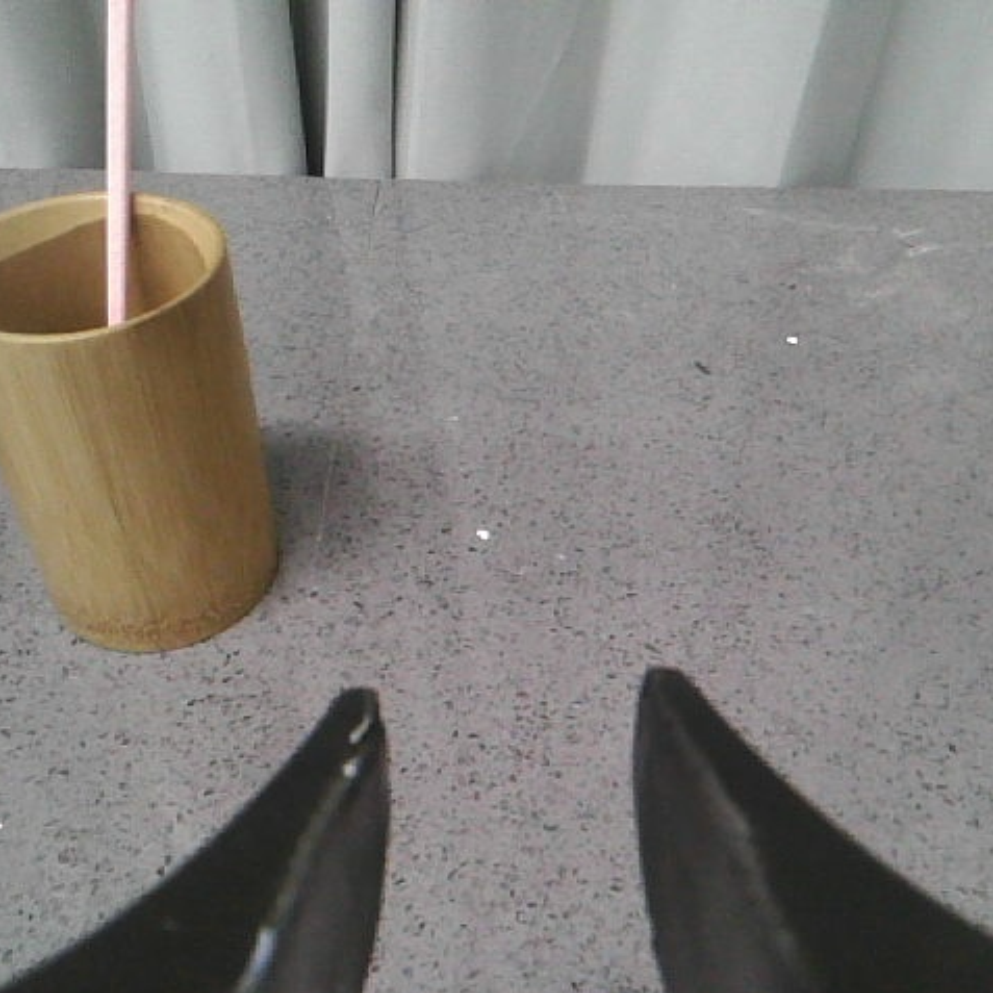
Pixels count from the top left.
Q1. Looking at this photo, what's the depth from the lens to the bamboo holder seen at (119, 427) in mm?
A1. 281 mm

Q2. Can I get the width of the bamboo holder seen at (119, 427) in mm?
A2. 74 mm

